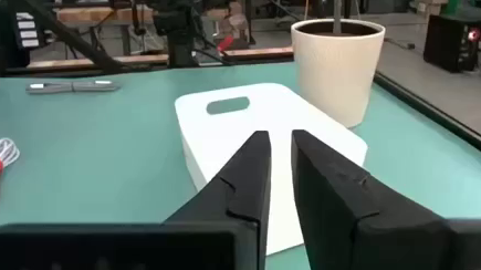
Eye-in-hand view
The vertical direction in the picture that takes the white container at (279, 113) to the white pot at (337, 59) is up.
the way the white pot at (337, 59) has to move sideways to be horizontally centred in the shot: left.
